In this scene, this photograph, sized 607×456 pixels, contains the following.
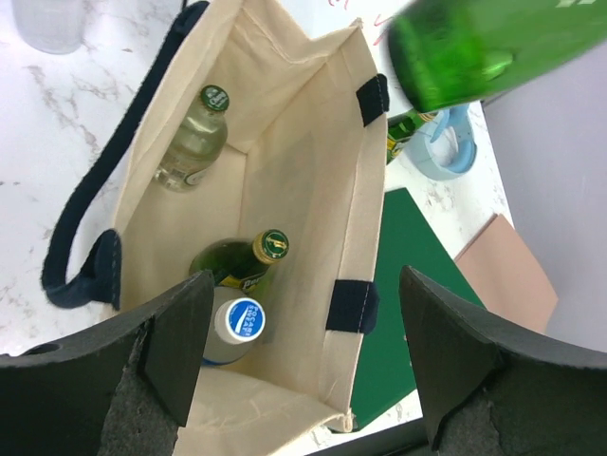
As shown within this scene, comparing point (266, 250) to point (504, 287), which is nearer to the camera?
point (266, 250)

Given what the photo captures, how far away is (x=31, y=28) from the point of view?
403 millimetres

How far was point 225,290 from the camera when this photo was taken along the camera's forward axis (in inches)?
11.60

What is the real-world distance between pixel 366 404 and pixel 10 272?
0.402m

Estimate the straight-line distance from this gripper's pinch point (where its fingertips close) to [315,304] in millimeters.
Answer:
135

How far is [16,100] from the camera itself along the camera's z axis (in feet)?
1.325

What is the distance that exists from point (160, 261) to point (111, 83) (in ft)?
0.778

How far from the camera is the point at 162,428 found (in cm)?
9.6

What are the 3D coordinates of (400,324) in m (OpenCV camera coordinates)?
(0.129, 0.133, 0.520)

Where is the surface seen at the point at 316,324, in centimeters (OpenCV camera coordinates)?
(0.5, 6.8, 26.7)

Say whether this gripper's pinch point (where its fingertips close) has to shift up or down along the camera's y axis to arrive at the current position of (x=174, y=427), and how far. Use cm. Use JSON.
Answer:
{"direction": "down", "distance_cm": 3.7}

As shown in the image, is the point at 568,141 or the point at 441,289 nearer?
the point at 441,289

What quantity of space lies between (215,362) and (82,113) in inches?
13.66

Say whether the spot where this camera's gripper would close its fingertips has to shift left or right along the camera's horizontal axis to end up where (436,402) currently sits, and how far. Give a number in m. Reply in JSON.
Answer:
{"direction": "right", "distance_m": 0.038}

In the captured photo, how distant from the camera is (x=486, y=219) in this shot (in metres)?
0.804

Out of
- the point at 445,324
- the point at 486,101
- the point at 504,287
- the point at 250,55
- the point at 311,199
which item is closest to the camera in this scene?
the point at 445,324

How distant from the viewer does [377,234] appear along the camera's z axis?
27.5 centimetres

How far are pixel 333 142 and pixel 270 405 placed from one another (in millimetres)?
246

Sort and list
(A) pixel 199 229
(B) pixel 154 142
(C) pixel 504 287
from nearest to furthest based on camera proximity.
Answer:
1. (B) pixel 154 142
2. (A) pixel 199 229
3. (C) pixel 504 287

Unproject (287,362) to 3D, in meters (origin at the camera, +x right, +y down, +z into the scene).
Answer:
(-0.016, 0.100, 0.278)

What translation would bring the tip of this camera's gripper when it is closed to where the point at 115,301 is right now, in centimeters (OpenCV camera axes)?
(-9.1, 1.6, 2.7)

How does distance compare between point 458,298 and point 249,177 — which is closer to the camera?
point 458,298

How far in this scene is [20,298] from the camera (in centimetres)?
35.7

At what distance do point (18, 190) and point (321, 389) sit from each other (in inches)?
14.63

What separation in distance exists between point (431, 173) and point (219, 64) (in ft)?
1.631

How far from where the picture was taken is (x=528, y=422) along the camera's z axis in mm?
63

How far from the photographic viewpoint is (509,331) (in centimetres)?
8.3
